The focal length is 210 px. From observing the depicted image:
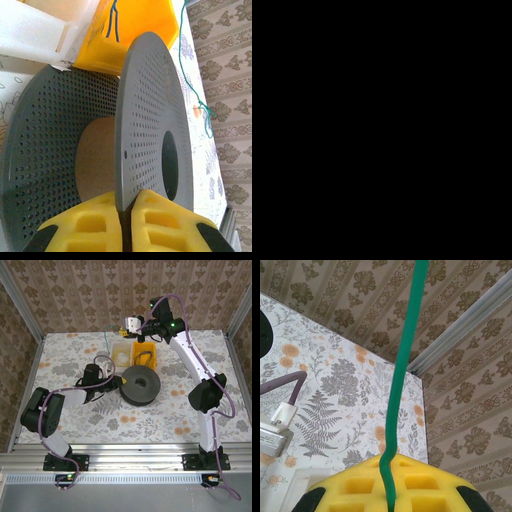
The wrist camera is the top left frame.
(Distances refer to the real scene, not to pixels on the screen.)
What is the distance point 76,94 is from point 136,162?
3.75 inches

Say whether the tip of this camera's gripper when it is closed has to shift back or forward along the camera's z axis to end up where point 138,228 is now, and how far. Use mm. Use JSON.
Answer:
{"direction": "back", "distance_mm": 31}

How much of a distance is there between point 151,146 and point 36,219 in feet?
0.268

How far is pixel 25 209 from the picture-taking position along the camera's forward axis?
0.379 feet

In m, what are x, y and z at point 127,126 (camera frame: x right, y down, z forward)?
(0.001, 0.000, 0.087)

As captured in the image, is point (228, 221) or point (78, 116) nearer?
point (78, 116)

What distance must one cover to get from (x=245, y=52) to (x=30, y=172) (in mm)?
700

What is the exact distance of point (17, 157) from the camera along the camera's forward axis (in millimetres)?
116

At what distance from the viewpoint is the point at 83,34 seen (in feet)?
0.457

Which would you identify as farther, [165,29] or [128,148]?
[165,29]

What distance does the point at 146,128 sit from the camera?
11.4 cm

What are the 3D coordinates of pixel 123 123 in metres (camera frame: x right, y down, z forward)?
(-0.001, -0.001, 0.083)

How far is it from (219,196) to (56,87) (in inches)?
22.90

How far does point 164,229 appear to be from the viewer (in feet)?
0.205

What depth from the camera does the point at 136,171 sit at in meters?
0.092

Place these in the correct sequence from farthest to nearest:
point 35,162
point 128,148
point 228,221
point 228,221 > point 35,162 > point 128,148

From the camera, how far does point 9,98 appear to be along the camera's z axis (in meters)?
0.147

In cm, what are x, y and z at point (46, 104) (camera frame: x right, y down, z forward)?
(-5.4, -1.5, 13.9)

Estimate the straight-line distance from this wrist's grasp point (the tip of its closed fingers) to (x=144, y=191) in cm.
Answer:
1.2

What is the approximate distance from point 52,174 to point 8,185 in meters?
0.031

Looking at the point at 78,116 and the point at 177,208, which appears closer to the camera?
the point at 177,208

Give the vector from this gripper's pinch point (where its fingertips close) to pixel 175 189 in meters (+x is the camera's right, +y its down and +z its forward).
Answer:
(0.039, 0.017, 0.072)

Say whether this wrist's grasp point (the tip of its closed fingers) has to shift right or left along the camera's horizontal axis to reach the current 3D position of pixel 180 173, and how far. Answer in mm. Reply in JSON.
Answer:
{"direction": "right", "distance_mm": 48}

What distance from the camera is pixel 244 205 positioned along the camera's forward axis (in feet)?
2.206

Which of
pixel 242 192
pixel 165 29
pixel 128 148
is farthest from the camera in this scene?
pixel 242 192

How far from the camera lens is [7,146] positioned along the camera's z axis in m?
0.110

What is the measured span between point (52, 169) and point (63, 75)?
7.0cm
